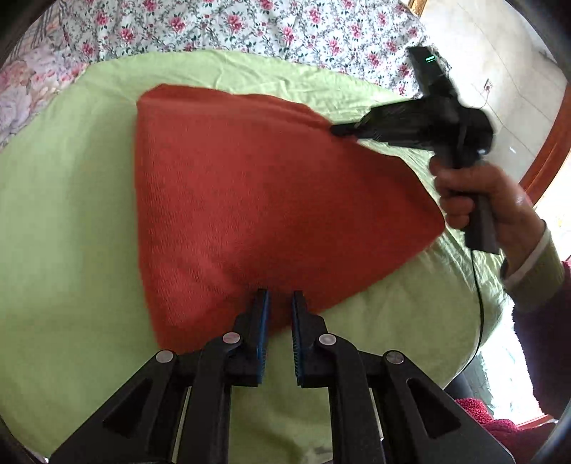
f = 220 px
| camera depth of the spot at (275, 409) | 10.2 centimetres |
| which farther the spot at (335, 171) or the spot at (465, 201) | The spot at (335, 171) |
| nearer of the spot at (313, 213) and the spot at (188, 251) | The spot at (188, 251) |
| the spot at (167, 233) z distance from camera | 12.2 centimetres |
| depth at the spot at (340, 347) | 7.0 centimetres |
